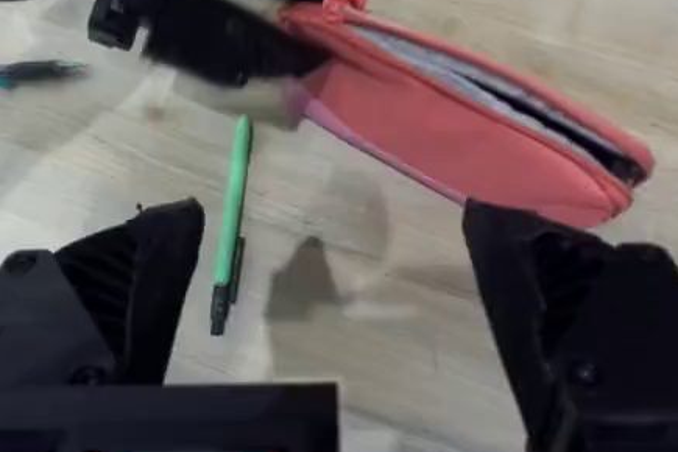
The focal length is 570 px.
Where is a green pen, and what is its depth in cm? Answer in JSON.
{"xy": [231, 242], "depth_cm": 37.3}
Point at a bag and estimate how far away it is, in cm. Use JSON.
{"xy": [480, 133], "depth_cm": 30.5}
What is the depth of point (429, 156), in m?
0.338
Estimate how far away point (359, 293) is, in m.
0.369
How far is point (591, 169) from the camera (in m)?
0.292
